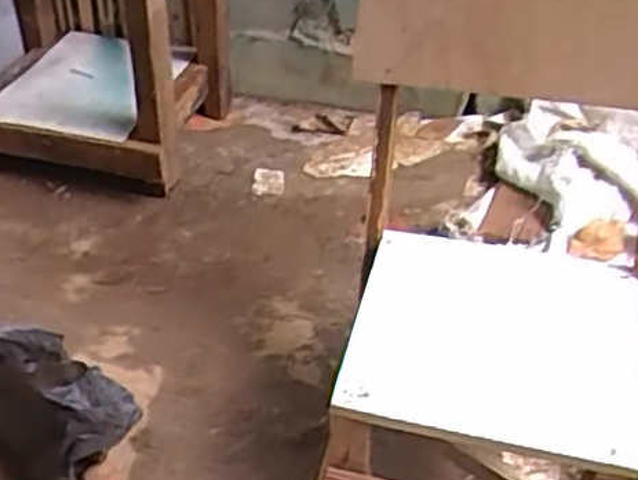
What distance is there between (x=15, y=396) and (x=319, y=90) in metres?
0.892

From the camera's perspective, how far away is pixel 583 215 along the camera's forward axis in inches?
50.13

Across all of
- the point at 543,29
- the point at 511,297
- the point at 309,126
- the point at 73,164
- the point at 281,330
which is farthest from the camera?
the point at 309,126

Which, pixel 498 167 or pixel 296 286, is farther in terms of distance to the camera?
pixel 498 167

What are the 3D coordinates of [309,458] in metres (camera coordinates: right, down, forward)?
(-0.013, 0.263, 1.014)

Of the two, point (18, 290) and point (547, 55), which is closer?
point (547, 55)

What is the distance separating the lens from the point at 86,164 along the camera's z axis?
137.8cm

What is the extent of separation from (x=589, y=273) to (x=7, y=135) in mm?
957

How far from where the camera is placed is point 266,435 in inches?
41.11

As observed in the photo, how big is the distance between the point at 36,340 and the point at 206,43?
867 millimetres

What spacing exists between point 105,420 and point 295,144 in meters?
0.783

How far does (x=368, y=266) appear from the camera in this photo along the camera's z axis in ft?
3.334

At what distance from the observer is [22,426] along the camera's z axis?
893 millimetres

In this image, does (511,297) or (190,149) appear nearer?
(511,297)

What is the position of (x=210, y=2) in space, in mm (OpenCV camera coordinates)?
(-199, -435, 1497)

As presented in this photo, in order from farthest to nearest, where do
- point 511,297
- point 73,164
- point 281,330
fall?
point 73,164
point 281,330
point 511,297

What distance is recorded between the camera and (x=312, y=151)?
1.511 meters

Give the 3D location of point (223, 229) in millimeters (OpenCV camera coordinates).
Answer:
(-153, -17, 1329)

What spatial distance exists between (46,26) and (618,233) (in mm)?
1125

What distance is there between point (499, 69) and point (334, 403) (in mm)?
405

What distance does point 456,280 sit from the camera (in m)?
1.015

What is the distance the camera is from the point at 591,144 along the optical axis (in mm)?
1478

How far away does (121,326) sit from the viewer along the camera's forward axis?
3.805 feet
